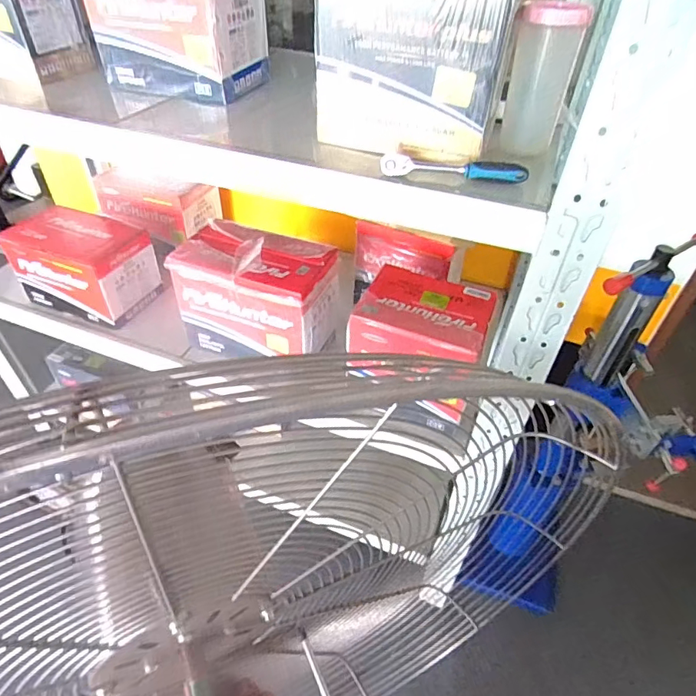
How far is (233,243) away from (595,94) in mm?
737

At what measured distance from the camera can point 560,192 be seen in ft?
1.85

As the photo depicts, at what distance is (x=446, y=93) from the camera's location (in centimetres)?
62.3

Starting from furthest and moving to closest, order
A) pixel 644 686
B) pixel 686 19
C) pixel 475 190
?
pixel 644 686 > pixel 475 190 > pixel 686 19

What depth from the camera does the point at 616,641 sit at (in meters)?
1.39

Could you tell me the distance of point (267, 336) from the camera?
3.330 feet

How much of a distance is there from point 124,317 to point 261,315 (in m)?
0.41

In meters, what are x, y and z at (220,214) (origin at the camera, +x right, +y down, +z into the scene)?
(-0.373, -0.391, 1.415)

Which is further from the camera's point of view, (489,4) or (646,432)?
(646,432)

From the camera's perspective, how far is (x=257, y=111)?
37.76 inches

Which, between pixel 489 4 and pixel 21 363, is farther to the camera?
pixel 21 363

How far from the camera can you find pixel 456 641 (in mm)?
601

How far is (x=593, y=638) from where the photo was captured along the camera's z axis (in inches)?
54.90

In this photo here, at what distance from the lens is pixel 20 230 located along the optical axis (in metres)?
1.11

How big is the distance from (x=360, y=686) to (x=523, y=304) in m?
0.55

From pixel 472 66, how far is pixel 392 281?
0.40 metres

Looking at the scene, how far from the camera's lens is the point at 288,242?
3.309ft

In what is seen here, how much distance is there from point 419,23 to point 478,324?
45.9cm

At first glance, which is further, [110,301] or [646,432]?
[110,301]

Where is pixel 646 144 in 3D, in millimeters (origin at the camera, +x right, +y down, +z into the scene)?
(700, -478, 1130)

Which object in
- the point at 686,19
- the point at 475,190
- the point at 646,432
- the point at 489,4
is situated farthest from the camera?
the point at 646,432

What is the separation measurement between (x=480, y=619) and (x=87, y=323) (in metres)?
1.09

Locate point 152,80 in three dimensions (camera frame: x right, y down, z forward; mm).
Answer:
(-346, -473, 852)
